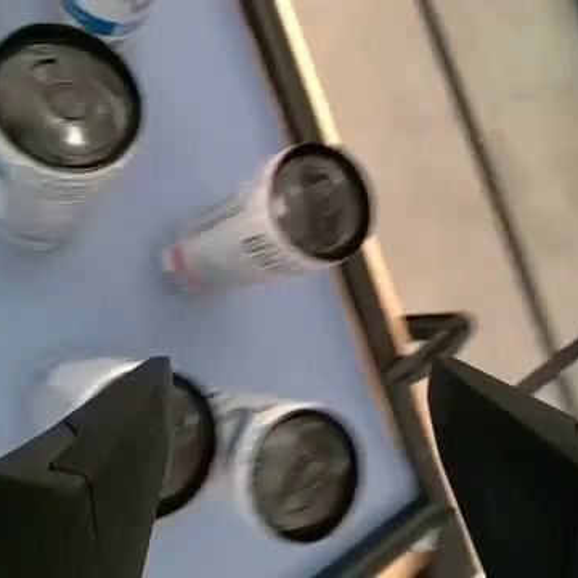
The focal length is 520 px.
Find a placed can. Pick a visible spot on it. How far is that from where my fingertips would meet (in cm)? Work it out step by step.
Where the fingertips would meet: pixel (309, 379), depth ≈ 10.9 cm
Placed can: pixel (289, 227), depth ≈ 22.3 cm
Forward = object depth - fingertip depth = 22.3 - 10.9 = 11.4 cm
Right of the fingertips ≈ 0.3 cm
Down from the fingertips ≈ -4.6 cm
Total distance = sqrt(forward^2 + right^2 + down^2) = sqrt(11.4^2 + 0.3^2 + (-4.6)^2) = 12.3 cm
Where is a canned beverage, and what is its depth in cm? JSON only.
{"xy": [56, 98], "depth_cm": 18.7}
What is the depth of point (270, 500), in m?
0.202
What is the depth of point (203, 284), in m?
0.312
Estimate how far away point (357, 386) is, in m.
0.416
